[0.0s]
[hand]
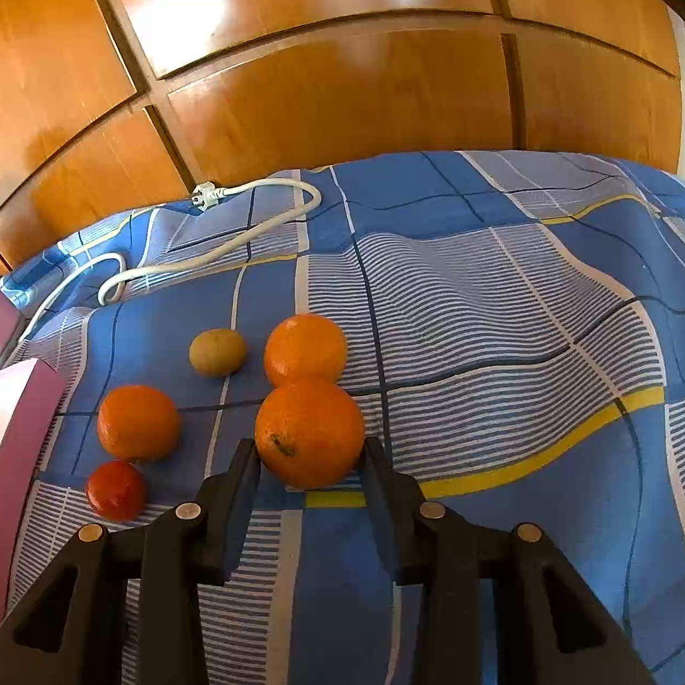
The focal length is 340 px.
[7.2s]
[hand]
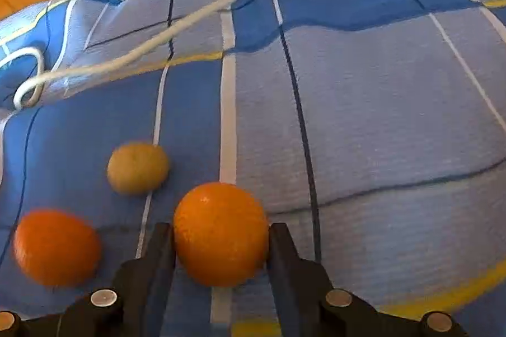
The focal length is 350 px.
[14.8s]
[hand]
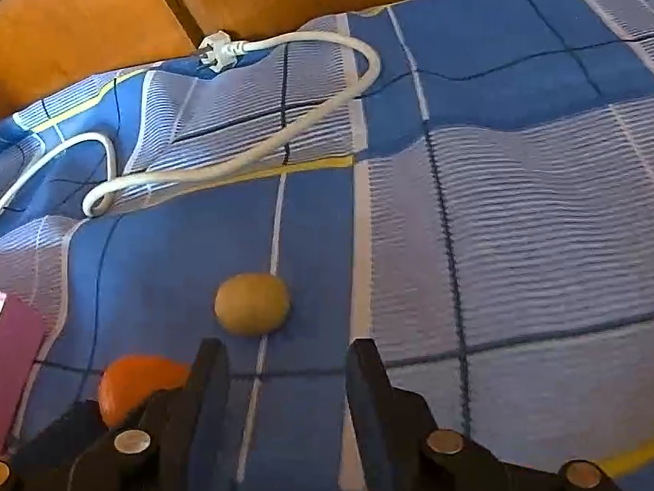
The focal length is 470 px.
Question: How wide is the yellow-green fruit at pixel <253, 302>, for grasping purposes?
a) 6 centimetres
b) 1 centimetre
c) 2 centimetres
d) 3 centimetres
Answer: d

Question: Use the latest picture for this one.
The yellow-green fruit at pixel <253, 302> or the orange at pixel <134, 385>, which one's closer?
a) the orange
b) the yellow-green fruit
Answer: a

